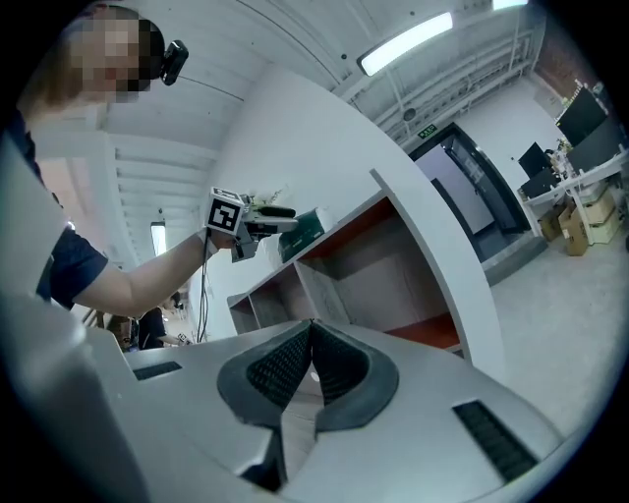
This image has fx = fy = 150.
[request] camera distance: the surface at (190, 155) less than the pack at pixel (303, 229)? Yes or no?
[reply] No
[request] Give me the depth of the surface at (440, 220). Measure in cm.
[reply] 26.1 cm
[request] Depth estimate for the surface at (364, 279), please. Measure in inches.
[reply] 14.8 in
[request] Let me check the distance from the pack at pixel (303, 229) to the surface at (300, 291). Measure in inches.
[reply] 10.7 in
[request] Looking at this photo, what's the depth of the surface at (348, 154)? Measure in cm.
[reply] 38.8 cm
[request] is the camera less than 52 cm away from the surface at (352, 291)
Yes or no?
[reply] Yes
